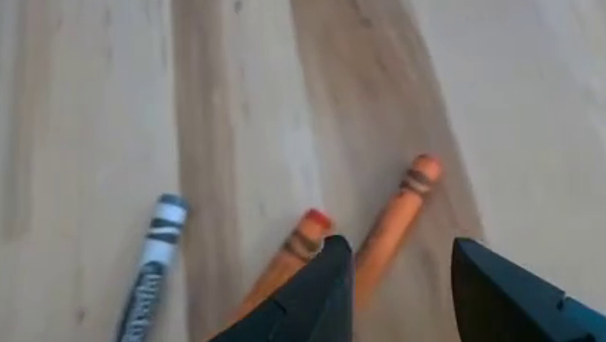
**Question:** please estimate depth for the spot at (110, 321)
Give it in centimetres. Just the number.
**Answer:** 13.8

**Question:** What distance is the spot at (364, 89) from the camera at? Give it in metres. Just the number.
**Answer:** 0.153

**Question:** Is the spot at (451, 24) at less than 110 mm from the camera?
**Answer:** no

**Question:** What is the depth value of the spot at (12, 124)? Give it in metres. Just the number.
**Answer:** 0.172

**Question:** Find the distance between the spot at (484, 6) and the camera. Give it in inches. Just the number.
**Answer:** 6.2

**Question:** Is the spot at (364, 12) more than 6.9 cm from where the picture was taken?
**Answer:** yes

